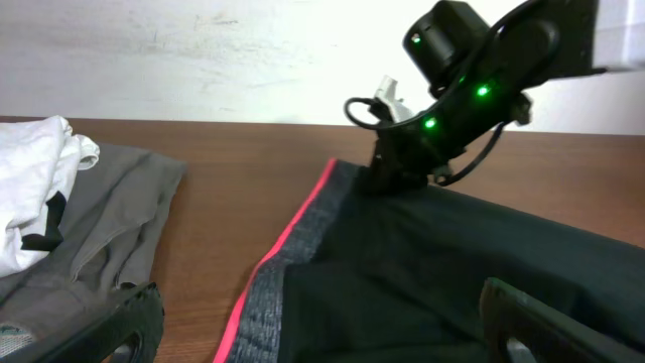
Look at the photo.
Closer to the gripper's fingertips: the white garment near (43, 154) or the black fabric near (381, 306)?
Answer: the black fabric
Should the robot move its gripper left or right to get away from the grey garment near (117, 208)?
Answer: right
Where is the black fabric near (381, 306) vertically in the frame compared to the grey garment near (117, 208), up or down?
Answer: down
